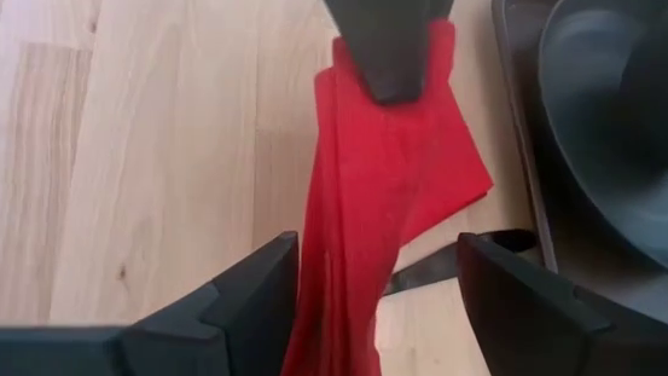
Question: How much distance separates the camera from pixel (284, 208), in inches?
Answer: Depth: 8.8 in.

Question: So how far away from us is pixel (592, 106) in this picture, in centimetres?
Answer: Its depth is about 30.8 cm.

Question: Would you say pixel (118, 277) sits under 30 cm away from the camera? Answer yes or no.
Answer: yes

